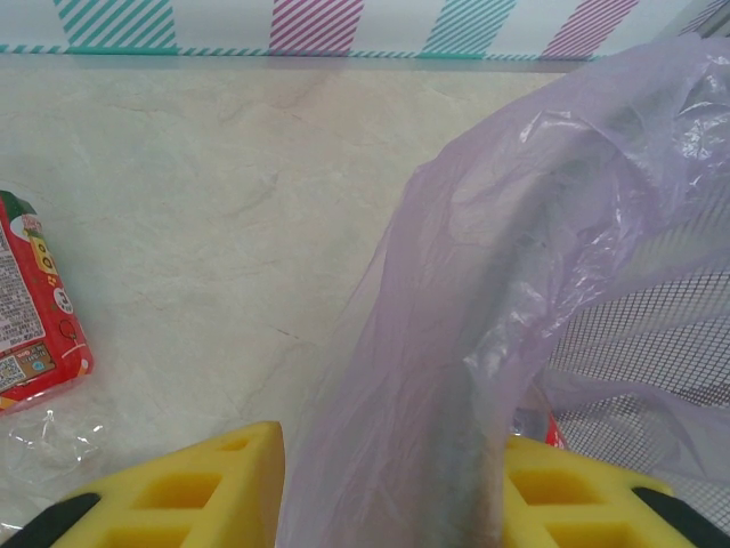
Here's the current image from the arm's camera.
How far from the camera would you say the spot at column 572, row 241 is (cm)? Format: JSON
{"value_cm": 8.6}

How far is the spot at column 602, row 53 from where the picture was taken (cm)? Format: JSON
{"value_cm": 60.0}

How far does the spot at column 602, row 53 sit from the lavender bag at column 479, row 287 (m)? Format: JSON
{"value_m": 0.680}

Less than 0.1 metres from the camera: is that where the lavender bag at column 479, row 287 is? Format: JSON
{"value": true}

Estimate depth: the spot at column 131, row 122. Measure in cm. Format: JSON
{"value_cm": 36.8}

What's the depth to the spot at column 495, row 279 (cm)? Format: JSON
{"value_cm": 7.7}

